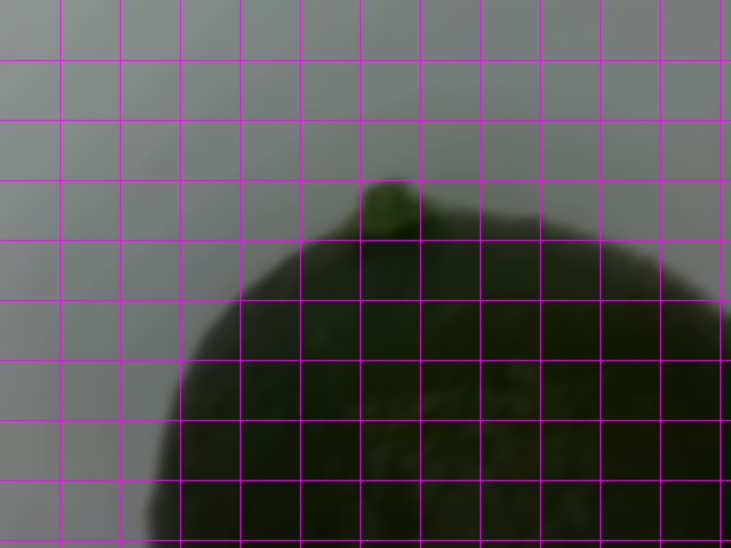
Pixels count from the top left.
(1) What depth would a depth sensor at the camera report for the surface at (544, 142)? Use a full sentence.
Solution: The surface at (544, 142) sits 16.7cm from the camera.
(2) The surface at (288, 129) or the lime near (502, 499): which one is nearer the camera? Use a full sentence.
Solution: Looking at the surface at (288, 129) and the lime near (502, 499), the camera sits closer to the lime near (502, 499).
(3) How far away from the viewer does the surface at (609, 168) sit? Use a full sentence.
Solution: The surface at (609, 168) sits 16.9cm from the camera.
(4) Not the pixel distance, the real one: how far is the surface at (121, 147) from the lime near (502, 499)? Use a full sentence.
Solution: In the real scene, the surface at (121, 147) and the lime near (502, 499) are separated by 7.0cm, point to point.
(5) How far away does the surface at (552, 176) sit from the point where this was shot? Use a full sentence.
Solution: The camera depth at the surface at (552, 176) is 16.8cm.
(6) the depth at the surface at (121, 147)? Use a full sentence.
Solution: The camera is separated from the surface at (121, 147) by 16.0cm.
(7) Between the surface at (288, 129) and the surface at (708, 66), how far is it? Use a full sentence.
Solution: distance from the surface at (708, 66) to the surface at (288, 129) is roughly 4.5cm
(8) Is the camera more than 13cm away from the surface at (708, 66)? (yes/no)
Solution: Yes
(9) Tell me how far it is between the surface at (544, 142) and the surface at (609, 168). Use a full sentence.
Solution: The straight-line distance between the surface at (544, 142) and the surface at (609, 168) is 0.8cm.
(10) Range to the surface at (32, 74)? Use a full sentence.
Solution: In camera coordinates, the surface at (32, 74) has a depth of 15.6cm.
